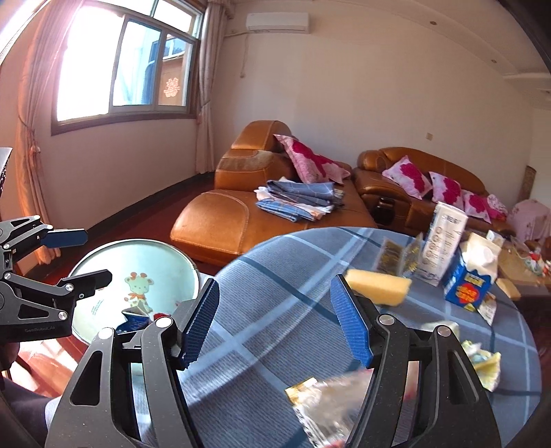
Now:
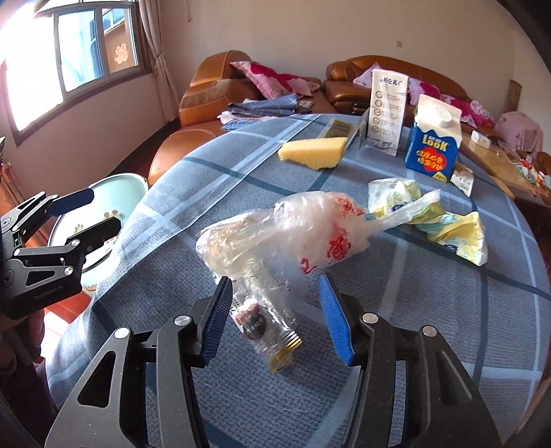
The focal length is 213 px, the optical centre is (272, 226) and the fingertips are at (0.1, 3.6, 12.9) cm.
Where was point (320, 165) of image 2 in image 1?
[381, 302]
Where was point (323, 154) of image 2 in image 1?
[389, 294]
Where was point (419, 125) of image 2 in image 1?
[466, 265]
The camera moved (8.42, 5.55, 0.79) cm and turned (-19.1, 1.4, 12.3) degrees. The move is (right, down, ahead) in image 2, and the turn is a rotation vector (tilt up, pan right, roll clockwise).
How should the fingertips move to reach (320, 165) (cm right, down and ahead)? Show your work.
Same point in image 1: (381, 302)
Lens distortion: too large to triangulate
Depth ≈ 23.8 cm
Right of the camera ≈ 5.6 cm
Down from the camera ≈ -7.0 cm
Offset = (right, down, depth) - fingertips = (5.6, -7.0, 23.8) - (0.1, 3.6, 12.9) = (5.5, -10.6, 10.9) cm
If I closed now, would that point be between the fingertips? no
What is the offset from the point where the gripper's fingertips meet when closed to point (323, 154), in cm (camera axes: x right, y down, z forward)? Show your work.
Same point in image 1: (389, 294)
Lens distortion: too large to triangulate
Depth ≈ 22.5 cm
Right of the camera ≈ 5.8 cm
Down from the camera ≈ -8.1 cm
Offset = (right, down, depth) - fingertips = (5.8, -8.1, 22.5) - (0.1, 3.6, 12.9) = (5.7, -11.7, 9.6) cm
If I closed now, would that point be between the fingertips? no
